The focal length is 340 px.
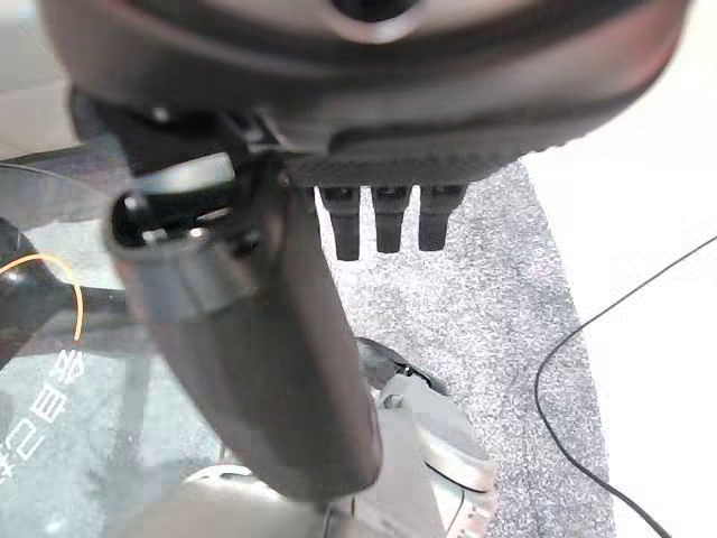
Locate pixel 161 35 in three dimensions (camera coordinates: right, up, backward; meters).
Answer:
(-0.024, 0.030, -0.041)

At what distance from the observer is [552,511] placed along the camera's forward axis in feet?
1.599

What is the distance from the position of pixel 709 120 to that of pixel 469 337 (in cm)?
63.1

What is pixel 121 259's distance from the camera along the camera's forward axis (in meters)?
0.055

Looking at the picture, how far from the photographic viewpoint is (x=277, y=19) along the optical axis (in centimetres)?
4.3

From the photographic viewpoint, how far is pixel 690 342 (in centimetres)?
52.9

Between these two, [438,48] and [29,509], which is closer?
[438,48]

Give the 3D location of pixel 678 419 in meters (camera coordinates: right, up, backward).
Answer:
(0.483, -0.210, -0.504)

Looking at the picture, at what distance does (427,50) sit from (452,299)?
21.99 inches

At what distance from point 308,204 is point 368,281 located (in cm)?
52.5

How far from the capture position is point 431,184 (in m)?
0.078

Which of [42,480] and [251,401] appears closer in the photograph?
[251,401]

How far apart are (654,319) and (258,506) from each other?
26.17 inches

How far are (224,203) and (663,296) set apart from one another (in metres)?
0.720

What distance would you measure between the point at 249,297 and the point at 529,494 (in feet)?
1.966

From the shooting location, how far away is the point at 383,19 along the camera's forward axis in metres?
0.044

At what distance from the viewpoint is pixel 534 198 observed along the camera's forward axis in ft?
2.005

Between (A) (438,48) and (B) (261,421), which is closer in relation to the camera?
(A) (438,48)

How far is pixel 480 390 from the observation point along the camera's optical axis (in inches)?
21.18

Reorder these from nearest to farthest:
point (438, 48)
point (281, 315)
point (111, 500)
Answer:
1. point (438, 48)
2. point (281, 315)
3. point (111, 500)

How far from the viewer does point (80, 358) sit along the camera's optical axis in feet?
1.997

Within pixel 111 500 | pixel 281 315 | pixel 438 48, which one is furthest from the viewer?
pixel 111 500

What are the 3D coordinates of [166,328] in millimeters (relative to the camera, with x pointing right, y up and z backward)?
(-36, -9, -63)
